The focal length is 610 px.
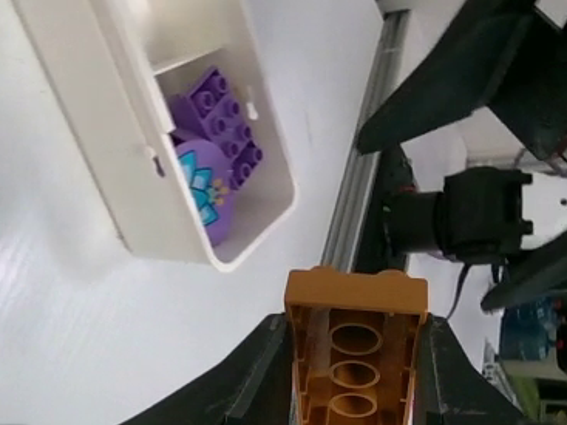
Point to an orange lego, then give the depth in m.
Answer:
[353,353], 0.142 m

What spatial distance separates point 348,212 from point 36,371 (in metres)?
0.34

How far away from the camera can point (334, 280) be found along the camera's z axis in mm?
135

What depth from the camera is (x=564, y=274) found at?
8.16 inches

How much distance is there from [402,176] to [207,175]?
1.253ft

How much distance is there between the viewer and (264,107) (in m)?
0.36

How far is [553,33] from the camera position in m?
0.24

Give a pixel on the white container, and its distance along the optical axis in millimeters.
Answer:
[70,59], 295 millimeters

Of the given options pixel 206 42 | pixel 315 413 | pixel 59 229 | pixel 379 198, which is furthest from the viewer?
pixel 379 198

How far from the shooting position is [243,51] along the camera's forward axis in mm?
353

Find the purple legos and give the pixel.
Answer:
(217, 136)

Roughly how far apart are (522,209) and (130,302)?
1.166 feet

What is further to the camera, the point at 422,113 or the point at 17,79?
the point at 17,79

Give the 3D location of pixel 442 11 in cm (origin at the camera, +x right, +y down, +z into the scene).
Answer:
(19.4, -24.3, 73.9)

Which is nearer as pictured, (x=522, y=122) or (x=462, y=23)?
(x=462, y=23)

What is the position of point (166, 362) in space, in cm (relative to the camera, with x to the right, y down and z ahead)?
(-6.7, 8.7, 35.7)

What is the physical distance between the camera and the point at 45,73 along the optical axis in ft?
1.01

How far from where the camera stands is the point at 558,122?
240 millimetres

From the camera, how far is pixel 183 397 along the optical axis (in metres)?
0.09

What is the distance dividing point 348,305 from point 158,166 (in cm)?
18.7
